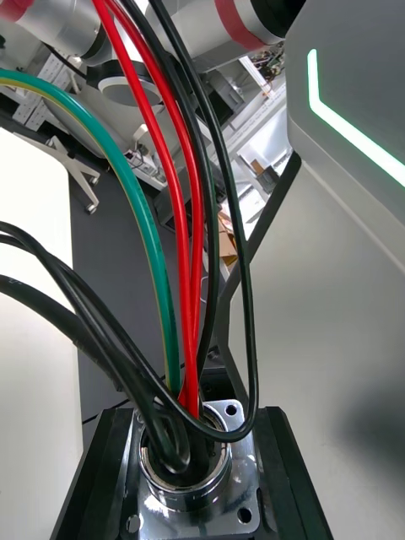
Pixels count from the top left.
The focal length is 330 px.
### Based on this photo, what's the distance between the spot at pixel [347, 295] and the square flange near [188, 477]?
0.07 m.

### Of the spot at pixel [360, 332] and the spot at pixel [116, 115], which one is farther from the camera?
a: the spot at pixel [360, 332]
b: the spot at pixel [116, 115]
b

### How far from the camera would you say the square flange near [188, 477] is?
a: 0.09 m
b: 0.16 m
a

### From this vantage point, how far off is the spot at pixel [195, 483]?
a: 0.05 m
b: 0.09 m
b

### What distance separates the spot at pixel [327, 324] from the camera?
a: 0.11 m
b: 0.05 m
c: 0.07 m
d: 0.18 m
a

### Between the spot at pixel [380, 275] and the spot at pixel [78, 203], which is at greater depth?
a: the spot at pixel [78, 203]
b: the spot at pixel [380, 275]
a

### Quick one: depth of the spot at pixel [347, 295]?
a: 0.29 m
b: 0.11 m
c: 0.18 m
b

